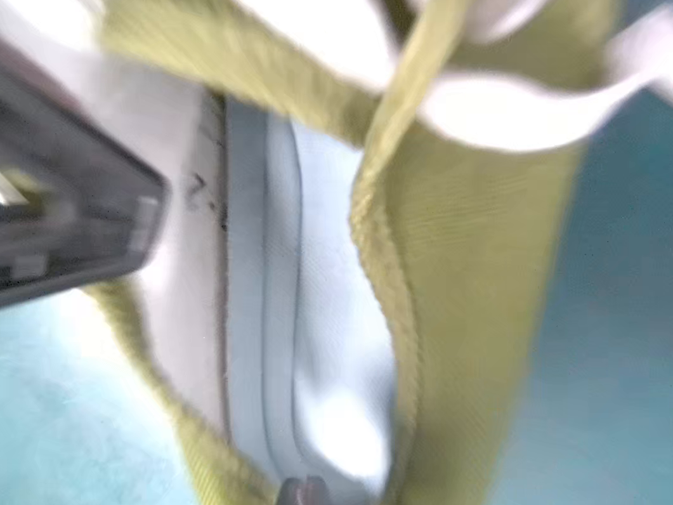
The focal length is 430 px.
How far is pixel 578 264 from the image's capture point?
13.8 cm

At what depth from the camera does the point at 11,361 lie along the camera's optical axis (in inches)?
6.09

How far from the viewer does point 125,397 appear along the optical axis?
6.05 inches

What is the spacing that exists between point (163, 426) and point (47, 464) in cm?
5.7

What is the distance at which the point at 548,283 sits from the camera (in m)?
0.139

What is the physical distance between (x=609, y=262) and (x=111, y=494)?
19.4cm

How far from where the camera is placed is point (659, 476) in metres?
0.146

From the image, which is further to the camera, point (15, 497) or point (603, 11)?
point (15, 497)

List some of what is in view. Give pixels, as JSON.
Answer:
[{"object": "shoe", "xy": [478, 286]}, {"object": "pale grey-blue insole", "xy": [281, 286]}]

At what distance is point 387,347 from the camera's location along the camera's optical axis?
142mm

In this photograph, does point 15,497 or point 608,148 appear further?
point 15,497

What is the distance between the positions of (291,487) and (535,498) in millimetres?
105

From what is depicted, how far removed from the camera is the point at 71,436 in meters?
0.158

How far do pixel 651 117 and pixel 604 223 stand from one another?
29 millimetres

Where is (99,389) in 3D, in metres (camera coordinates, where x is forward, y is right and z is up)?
(0.154, -0.091, -0.049)

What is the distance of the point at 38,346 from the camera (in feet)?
0.502

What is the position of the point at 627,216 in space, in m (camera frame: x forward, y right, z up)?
(0.135, 0.084, 0.010)

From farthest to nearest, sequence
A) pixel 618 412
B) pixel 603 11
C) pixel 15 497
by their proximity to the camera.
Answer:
pixel 15 497, pixel 618 412, pixel 603 11
